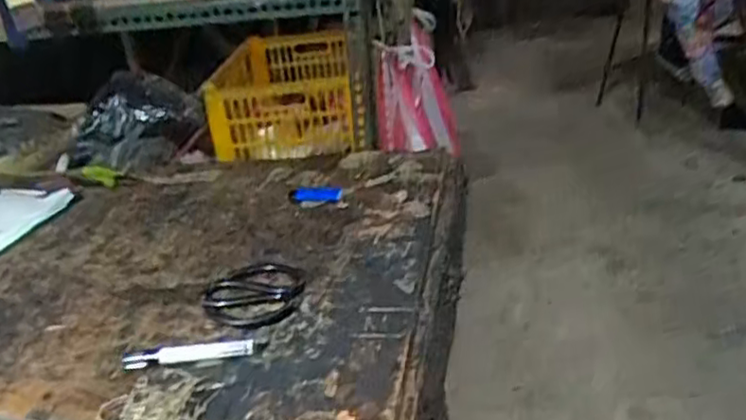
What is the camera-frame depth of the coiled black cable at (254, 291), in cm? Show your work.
Edge pixels: (203, 308), (306, 282)
Physical span across the view: about 12.0 cm
Span in pixels = sqrt((306 - 203)^2 + (308 - 282)^2) = 106 px
Focal length: about 650 px
Depth = focal length * physical span / span in pixels = 650 * 12.0 / 106 = 73.6 cm
